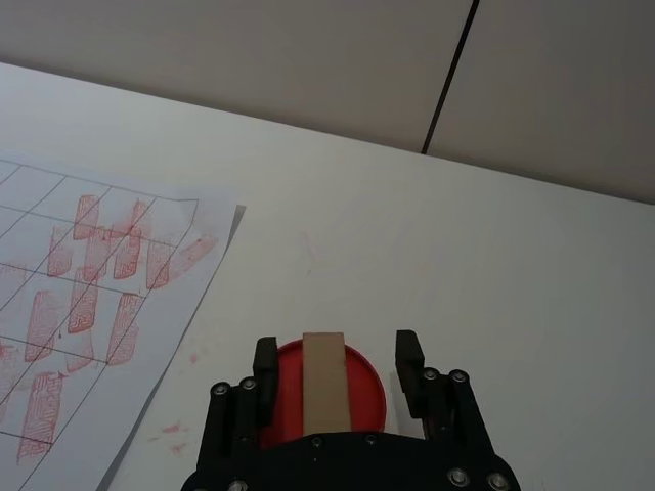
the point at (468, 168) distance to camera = 12.3 inches
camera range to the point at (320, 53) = 12.0 inches
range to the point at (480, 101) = 11.8 inches
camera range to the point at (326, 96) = 12.9 inches
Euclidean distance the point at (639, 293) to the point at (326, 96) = 10.4 inches
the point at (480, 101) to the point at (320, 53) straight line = 4.9 inches
